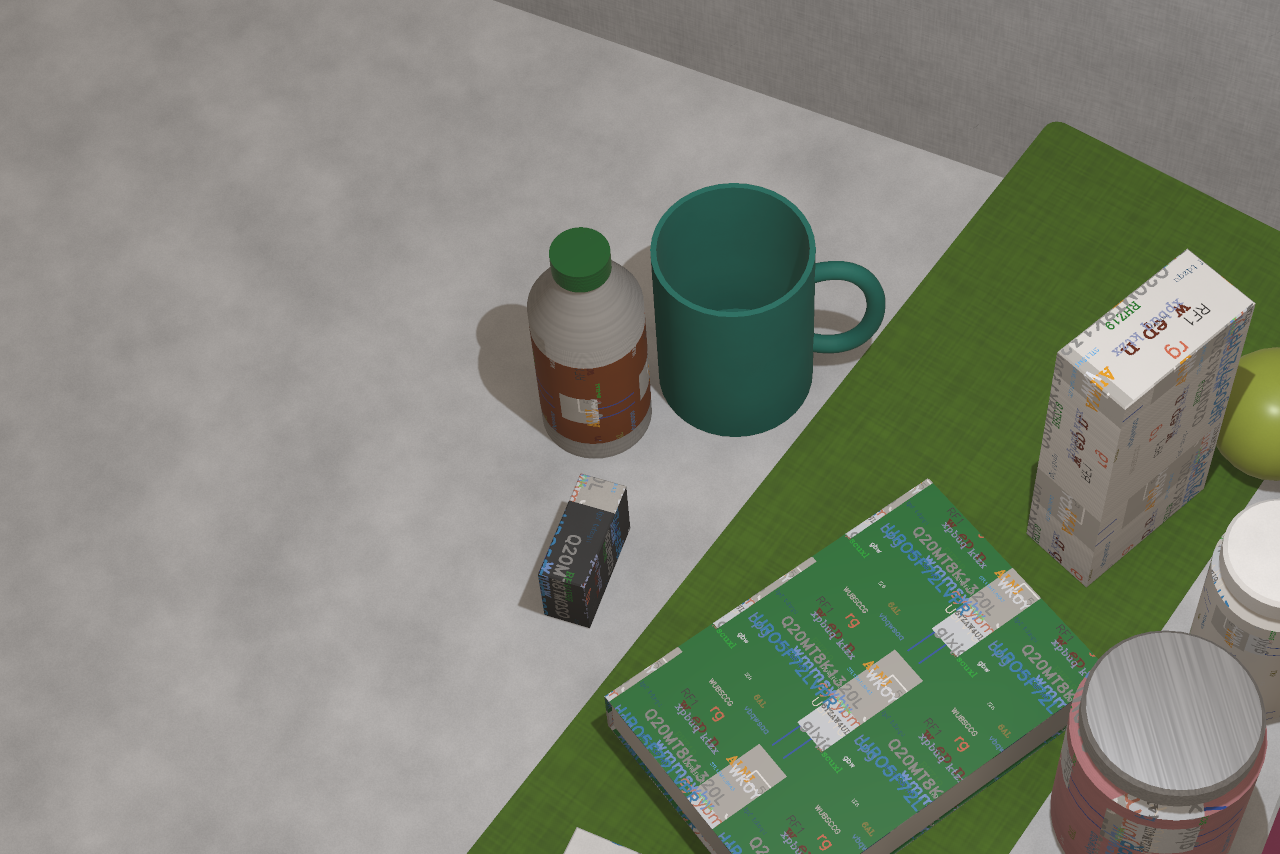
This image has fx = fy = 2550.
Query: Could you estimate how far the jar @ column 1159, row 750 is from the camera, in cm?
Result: 111 cm
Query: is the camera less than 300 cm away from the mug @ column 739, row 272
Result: yes
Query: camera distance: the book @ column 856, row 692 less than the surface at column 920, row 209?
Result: yes
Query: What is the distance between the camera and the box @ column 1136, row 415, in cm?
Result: 116 cm
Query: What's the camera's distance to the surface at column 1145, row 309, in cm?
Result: 117 cm
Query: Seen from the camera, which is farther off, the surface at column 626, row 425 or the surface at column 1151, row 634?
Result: the surface at column 626, row 425
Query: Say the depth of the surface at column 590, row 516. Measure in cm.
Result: 127 cm
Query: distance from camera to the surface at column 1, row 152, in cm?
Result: 147 cm
